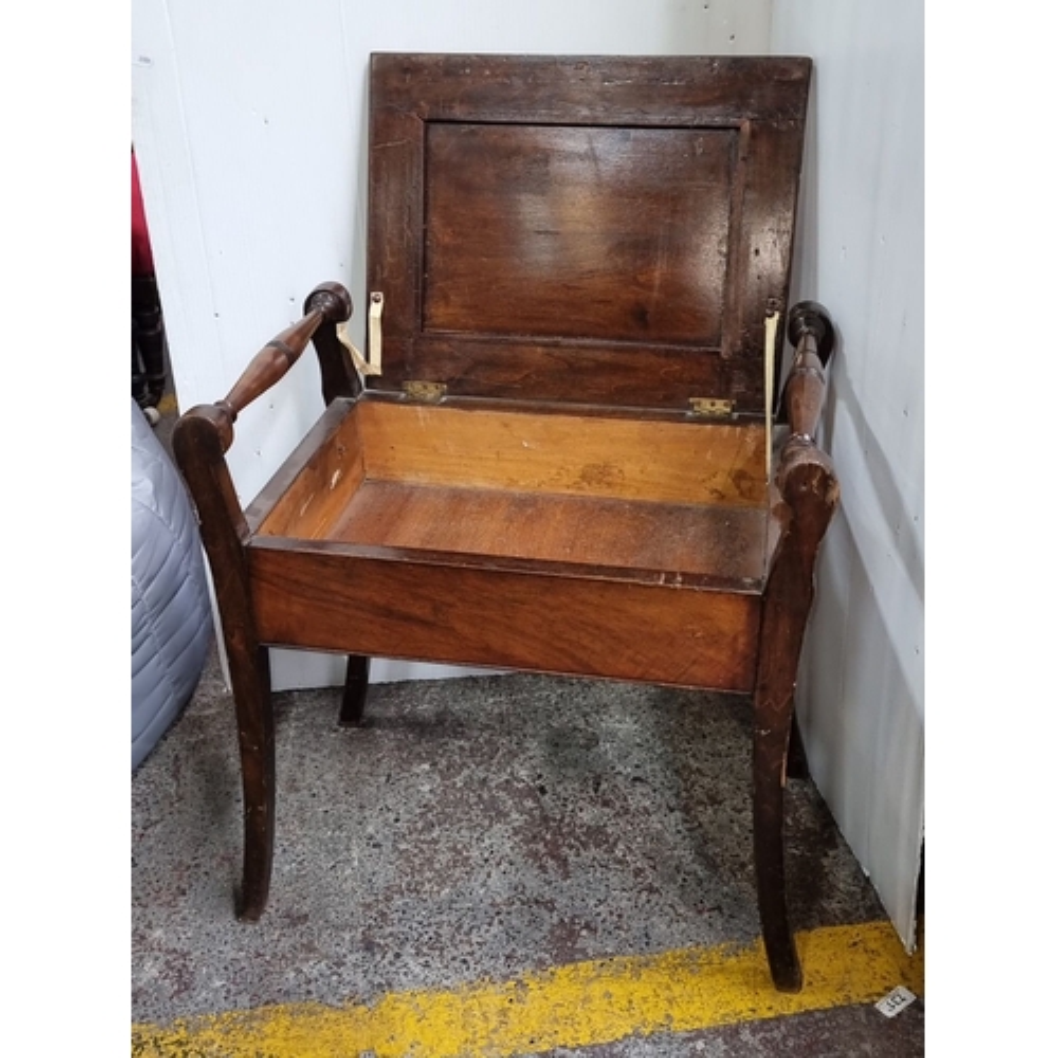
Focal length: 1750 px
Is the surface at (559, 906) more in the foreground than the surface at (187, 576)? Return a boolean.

true

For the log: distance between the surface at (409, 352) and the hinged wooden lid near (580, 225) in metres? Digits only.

0.24

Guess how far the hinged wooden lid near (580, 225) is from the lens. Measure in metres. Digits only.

1.94

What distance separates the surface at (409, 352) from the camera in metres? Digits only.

1.99

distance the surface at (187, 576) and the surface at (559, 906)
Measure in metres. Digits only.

0.67

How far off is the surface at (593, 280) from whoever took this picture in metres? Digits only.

1.95

